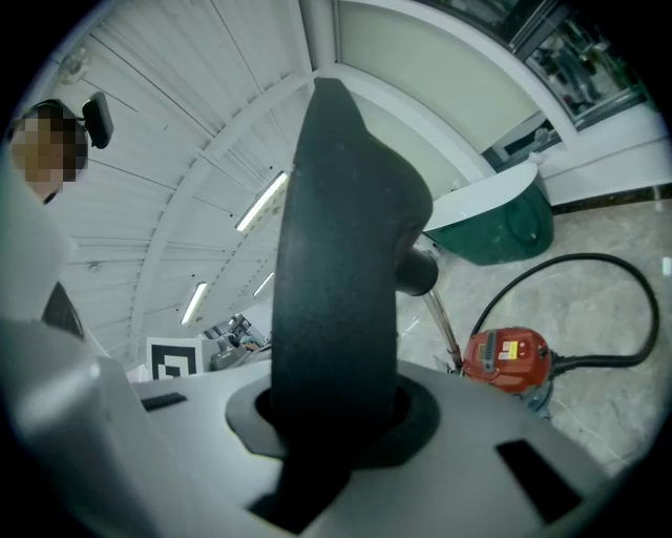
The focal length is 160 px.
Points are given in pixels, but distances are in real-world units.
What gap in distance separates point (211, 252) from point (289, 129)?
2466 millimetres

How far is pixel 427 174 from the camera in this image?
1.66 metres

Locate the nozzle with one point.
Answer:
(421,273)

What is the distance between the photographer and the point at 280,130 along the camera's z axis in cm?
172.5

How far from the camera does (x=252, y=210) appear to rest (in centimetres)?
216.7

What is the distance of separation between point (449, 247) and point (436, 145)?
3.312 ft

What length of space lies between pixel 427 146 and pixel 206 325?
6.74 metres

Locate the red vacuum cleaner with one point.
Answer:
[507, 357]

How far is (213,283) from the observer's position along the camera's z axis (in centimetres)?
317.5

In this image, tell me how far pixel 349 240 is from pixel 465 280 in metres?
1.70

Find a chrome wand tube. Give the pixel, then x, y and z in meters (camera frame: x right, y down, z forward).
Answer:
(444,326), at (0.246, 0.127, 0.312)

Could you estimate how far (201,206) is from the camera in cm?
164.3

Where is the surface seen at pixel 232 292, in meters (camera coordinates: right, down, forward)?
(-3.288, 0.689, 4.429)

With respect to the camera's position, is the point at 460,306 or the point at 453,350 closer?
the point at 453,350

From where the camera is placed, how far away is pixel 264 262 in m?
4.95

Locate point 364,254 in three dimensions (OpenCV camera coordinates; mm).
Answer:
(10, -6, 59)

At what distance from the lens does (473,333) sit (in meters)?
0.81

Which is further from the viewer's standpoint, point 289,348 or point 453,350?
point 453,350

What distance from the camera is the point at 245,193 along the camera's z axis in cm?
219.5

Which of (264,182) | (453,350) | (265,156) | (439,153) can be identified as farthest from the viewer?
(264,182)
